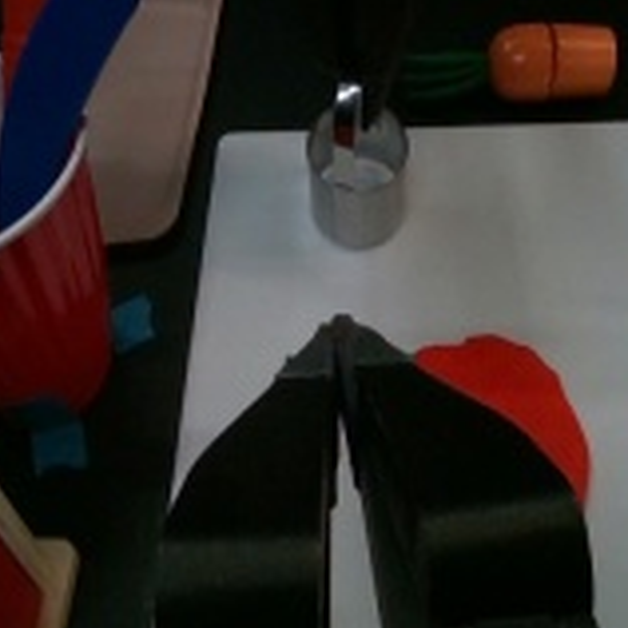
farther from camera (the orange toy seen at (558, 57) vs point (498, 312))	orange toy seen at (558, 57)
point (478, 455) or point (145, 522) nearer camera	point (478, 455)
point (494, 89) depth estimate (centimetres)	39
